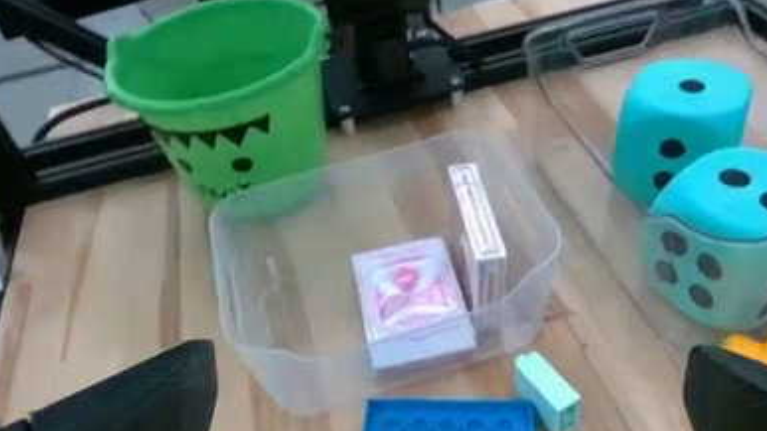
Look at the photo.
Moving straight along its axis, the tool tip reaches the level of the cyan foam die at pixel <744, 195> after 26.4 centimeters.
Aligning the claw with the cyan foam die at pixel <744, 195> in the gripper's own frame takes 19.2 centimeters right and 4.1 centimeters down.
